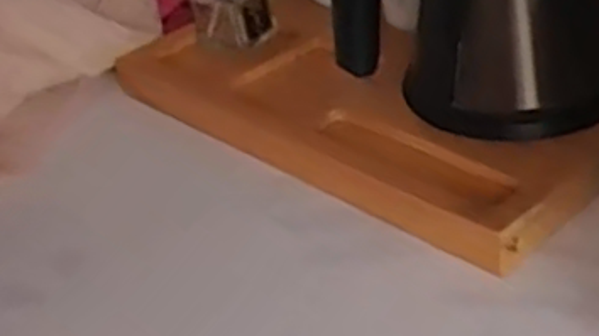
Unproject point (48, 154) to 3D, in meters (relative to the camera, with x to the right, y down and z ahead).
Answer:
(-0.183, -0.010, 0.737)

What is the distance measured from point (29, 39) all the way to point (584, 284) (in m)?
0.450

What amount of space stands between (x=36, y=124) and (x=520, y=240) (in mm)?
401

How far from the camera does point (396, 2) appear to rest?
26.08 inches

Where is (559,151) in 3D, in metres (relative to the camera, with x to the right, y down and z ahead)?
(0.147, -0.010, 0.528)

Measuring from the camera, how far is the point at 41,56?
737 millimetres

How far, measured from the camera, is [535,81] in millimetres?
557

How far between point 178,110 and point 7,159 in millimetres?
128

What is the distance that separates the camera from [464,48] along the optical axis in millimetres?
553

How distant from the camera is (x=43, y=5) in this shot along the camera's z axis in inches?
27.87

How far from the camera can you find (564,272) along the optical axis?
486 mm

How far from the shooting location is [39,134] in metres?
0.733

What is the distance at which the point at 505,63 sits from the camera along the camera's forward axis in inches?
21.81

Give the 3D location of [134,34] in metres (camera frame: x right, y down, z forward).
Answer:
(-0.126, -0.104, 0.770)

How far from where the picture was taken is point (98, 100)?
2.472 feet
